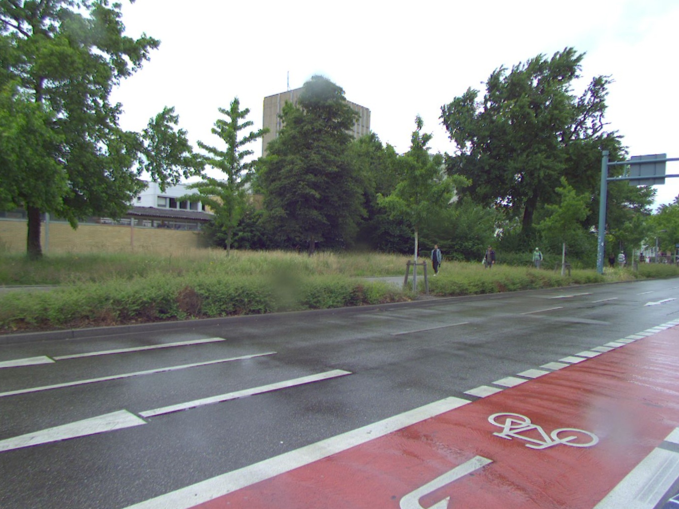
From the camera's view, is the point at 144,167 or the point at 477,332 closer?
the point at 477,332

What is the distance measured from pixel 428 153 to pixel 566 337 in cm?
866

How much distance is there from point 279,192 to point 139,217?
9.34 m

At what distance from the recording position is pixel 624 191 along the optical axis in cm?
5579

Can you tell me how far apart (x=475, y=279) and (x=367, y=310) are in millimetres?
7226

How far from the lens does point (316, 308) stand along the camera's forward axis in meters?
12.8

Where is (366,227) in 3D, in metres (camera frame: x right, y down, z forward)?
(2.02, -2.03, 39.20)

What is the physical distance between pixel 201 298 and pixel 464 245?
30268mm

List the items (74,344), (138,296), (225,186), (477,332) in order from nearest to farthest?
(74,344), (138,296), (477,332), (225,186)

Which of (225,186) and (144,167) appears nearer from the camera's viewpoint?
(144,167)

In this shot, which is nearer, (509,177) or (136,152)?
(136,152)

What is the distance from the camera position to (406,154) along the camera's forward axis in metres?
16.9

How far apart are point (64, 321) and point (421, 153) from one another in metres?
12.3

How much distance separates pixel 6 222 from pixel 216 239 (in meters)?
13.1

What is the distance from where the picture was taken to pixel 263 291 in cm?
1164

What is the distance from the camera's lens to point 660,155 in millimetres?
31067

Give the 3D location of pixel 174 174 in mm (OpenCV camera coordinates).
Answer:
(-7395, -3464, 21471)

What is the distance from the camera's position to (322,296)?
12.8 meters

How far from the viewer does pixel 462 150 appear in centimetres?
4372

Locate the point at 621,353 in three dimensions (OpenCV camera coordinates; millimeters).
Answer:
(4402, 1507, 8243)

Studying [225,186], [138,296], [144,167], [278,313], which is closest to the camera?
[138,296]

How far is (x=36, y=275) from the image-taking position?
46.2 ft

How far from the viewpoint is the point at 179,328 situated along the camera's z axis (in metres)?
9.41
